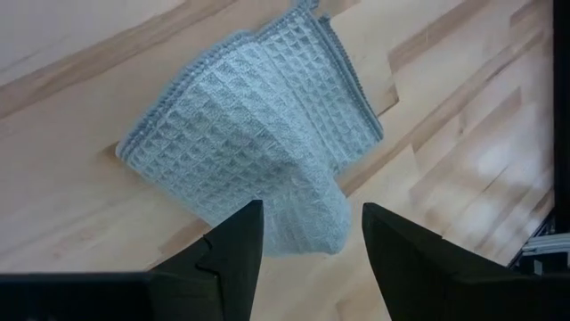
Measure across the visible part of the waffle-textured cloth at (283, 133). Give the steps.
True size ≈ 13.4 cm
Opposite edges: (208, 222), (348, 58)
Size in the image = sqrt((348 - 208)^2 + (222 - 58)^2) = 216 px
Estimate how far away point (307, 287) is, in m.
0.245
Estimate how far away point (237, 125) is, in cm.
12.9
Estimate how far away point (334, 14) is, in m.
0.201
